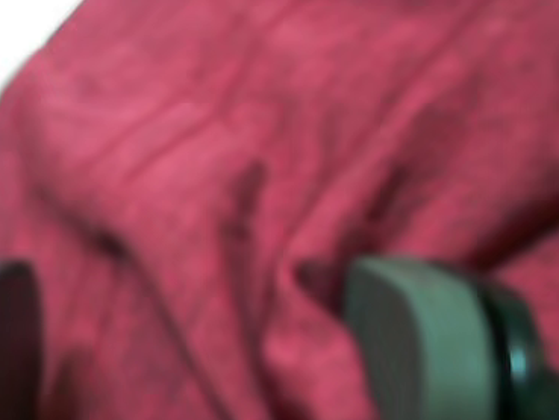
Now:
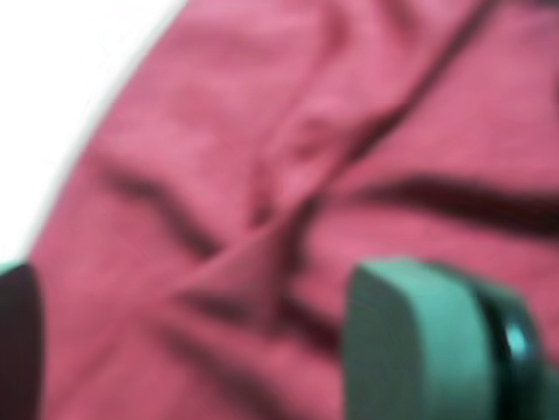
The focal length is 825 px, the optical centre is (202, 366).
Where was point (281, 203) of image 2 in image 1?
out of view
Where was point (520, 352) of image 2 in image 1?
on the gripper
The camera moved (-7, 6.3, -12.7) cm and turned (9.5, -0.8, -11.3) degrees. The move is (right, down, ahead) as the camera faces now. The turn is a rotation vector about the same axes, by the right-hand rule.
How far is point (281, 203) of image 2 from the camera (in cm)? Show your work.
Same point in image 1: out of view, so can't triangulate
Depth by eye ~ 24.8 cm
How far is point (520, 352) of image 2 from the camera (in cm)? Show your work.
Same point in image 1: it moves with the camera, so can't triangulate
Depth by eye ~ 8.1 cm
